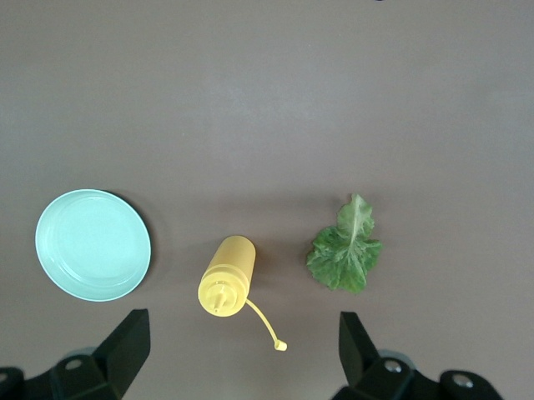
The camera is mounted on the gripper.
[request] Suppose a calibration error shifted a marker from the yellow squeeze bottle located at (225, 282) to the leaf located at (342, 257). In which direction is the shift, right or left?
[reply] Right
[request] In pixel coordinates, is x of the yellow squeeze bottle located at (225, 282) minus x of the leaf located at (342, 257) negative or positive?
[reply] Negative
